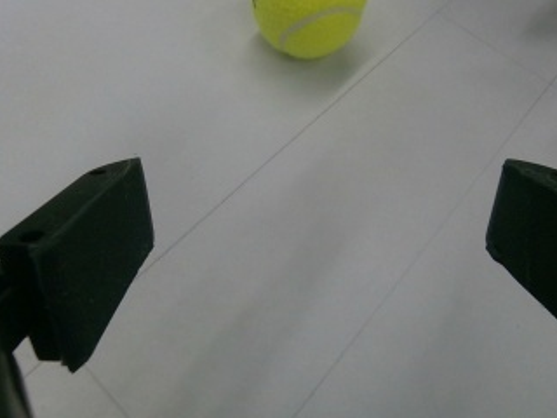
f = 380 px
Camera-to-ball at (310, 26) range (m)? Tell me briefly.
Depth: 0.200m.
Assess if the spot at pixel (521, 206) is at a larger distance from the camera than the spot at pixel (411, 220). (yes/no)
No.
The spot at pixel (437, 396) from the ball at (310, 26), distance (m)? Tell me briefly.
Approximately 0.191m.
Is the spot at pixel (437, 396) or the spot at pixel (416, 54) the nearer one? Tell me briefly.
That's the spot at pixel (437, 396).
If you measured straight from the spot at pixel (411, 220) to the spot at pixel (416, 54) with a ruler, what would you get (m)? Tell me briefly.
It comes to 0.125m.
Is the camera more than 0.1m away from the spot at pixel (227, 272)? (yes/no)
Yes.
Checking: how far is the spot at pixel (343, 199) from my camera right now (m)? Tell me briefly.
About 0.201m from the camera.
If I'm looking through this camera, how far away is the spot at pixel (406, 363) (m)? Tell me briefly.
Around 0.168m.
